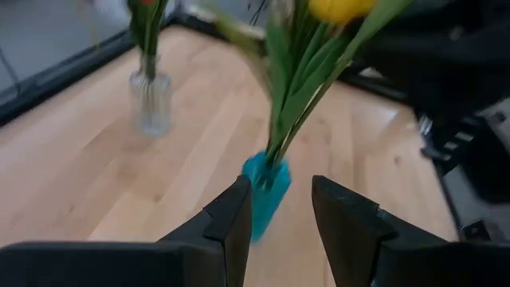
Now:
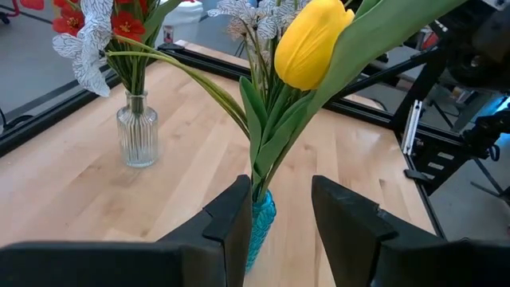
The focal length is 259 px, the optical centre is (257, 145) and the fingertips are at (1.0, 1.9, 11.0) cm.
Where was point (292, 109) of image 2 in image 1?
[324, 53]
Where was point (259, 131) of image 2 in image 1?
[283, 85]
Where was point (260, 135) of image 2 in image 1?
[284, 88]
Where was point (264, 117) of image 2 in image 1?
[289, 66]
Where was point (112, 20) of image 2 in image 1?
out of view
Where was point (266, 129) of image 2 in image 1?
[295, 77]
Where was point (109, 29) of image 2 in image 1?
out of view
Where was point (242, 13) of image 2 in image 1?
out of view
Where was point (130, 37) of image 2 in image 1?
out of view
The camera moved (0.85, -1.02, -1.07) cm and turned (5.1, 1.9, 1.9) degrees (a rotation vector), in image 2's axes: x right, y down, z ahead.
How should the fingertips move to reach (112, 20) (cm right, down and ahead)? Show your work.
Match in image 1: out of view, so can't triangulate
Depth by eye ≈ 26.1 cm
Right of the camera ≈ -14.7 cm
Down from the camera ≈ -12.8 cm
From the fingertips = (right, down, depth) - fingertips = (-14.7, -12.8, 26.1) - (1.0, 1.9, 11.0) = (-15.7, -14.7, 15.1) cm
Between the fingers? no
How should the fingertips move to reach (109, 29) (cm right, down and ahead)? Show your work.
Match in image 1: out of view, so can't triangulate
Depth by eye ≈ 13.7 cm
Right of the camera ≈ -7.9 cm
Down from the camera ≈ -6.3 cm
From the fingertips = (right, down, depth) - fingertips = (-7.9, -6.3, 13.7) - (1.0, 1.9, 11.0) = (-8.9, -8.2, 2.7) cm
Between the fingers? no
